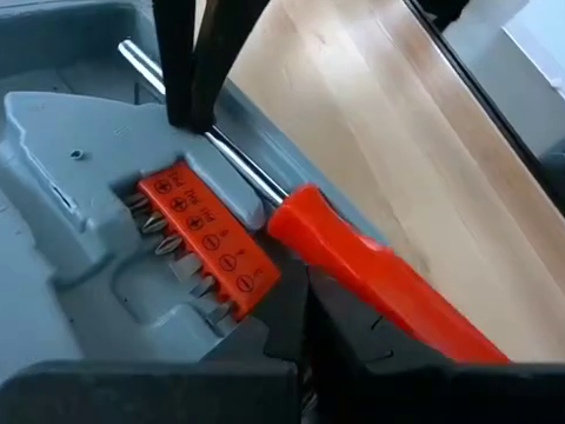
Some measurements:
The spot at pixel [436, 148] lies at roughly 16.8 cm from the camera.
distance from the spot at pixel [404, 131] to the spot at pixel [4, 293] is roughly 15.0 cm
Of the spot at pixel [316, 304] and the spot at pixel [54, 163], the camera is closer to the spot at pixel [316, 304].
A straight line from the spot at pixel [436, 148] to the spot at pixel [316, 304] would be 11.4 cm long.
In this image, the depth of the spot at pixel [4, 293] is roughly 8.1 cm.
